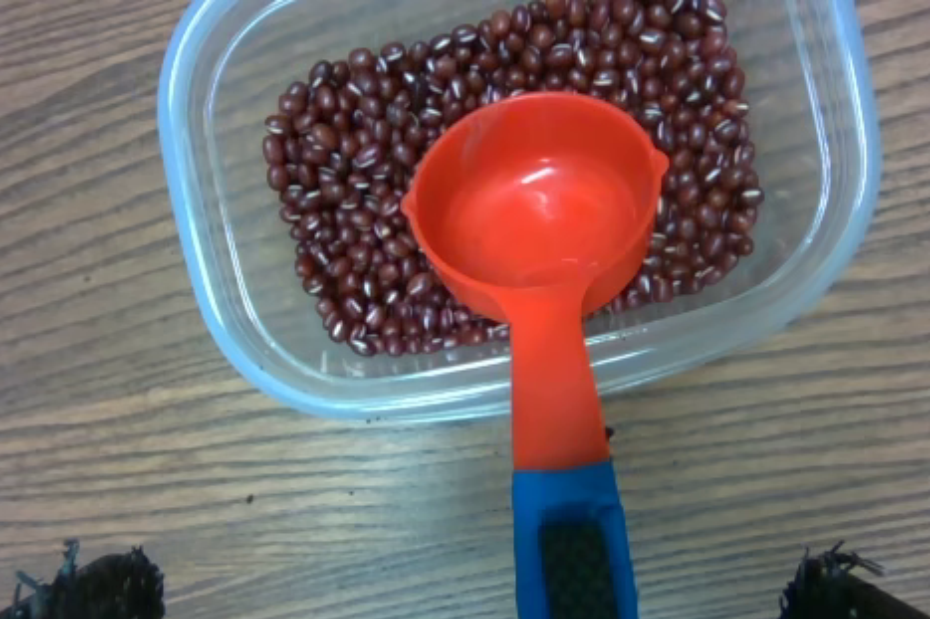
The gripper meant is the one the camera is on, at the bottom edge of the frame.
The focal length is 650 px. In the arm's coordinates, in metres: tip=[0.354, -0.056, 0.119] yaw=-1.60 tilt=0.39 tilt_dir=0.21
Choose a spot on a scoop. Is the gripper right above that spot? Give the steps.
Scoop: pixel (532, 198)
Going straight down, the gripper lands at: (495, 511)
Gap right in the image: about 0.006 m
Gap up in the image: about 0.075 m
Image right, in the arm's axes = (cos(yaw), sin(yaw)) = (cos(-1.60), sin(-1.60)) = (-0.029, -1.000)
Image up, in the arm's axes = (-sin(yaw), cos(yaw)) = (1.000, -0.029)
Move = gap right * image right + gap up * image up = 0.006 * (-0.029, -1.000) + 0.075 * (1.000, -0.029) = (0.075, -0.008) m
Goal = tip + move = (0.354, -0.056) + (0.075, -0.008) = (0.429, -0.064) m
Distance to move = sqrt(0.075^2 + (-0.008)^2) = 0.075 m
Lined up (within 0.02 m)? 0.075 >= 0.02, so no
